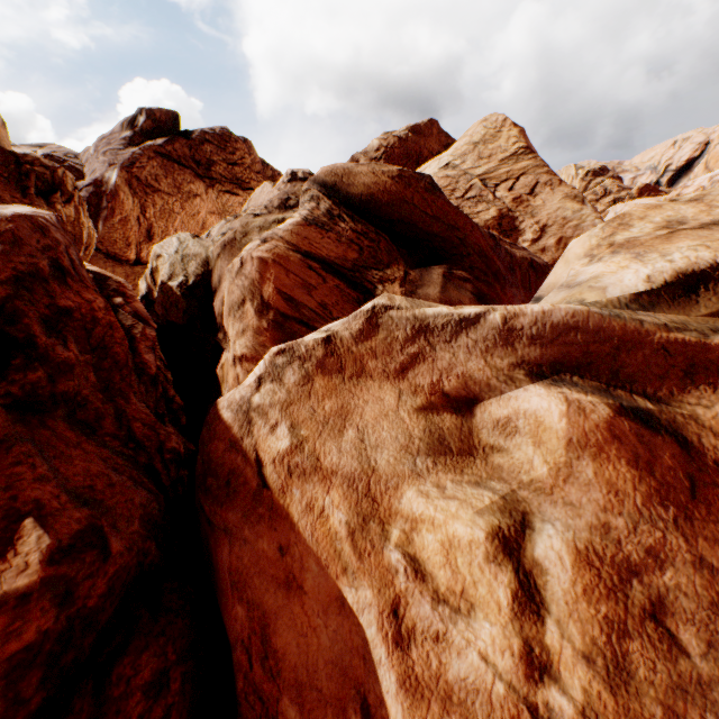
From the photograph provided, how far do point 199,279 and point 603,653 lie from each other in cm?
1363

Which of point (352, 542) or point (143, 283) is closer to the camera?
point (352, 542)

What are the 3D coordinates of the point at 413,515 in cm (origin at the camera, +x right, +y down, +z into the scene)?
(67, 190, 440)

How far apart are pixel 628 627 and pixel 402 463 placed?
264 centimetres

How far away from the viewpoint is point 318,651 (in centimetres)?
425

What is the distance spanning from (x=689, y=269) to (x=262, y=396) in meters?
5.78

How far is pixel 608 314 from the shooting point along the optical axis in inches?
157

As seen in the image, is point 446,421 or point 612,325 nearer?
point 612,325

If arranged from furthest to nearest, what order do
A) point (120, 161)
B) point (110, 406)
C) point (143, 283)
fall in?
point (120, 161) → point (143, 283) → point (110, 406)

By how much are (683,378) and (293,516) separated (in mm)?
4763

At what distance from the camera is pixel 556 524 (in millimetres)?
3723

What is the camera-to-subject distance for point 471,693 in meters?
3.54

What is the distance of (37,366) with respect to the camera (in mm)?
4746

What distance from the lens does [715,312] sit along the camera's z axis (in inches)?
155

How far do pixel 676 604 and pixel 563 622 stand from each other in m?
0.98

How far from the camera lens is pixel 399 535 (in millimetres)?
4355

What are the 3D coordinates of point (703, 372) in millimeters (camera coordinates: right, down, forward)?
(3480, 131, 3633)

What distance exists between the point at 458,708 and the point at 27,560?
427cm

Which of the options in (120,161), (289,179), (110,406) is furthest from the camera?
(120,161)

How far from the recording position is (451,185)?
121ft

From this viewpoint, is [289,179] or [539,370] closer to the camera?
[539,370]

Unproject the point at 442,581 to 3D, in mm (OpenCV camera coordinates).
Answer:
(909, 2443, 3959)

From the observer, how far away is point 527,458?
4.05m
